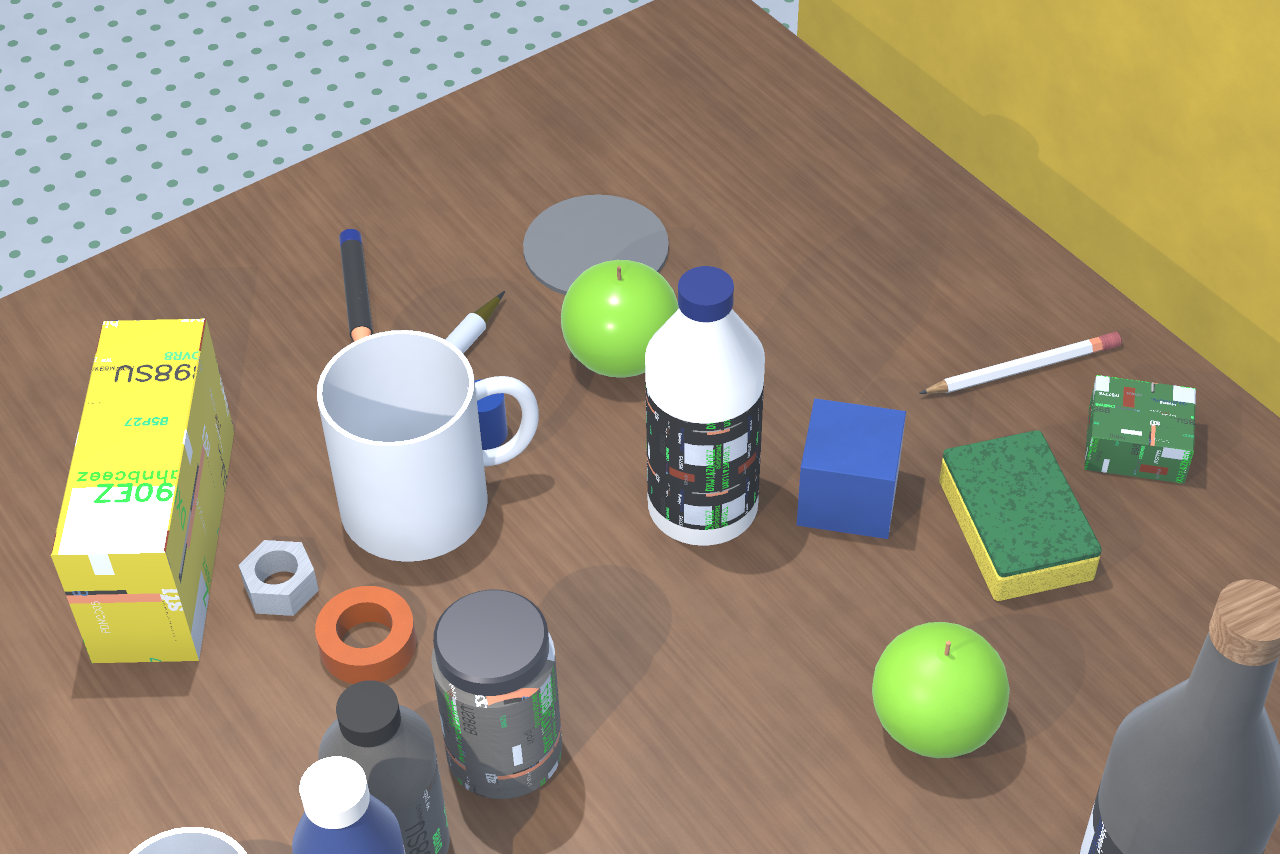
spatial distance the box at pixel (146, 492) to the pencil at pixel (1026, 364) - 0.551 m
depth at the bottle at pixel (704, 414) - 1.111 m
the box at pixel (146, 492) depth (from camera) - 1.100 m
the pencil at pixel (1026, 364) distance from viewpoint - 1.281 m
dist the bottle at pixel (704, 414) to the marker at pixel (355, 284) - 0.323 m
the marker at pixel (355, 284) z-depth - 1.328 m
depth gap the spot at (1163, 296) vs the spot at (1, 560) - 0.257 m
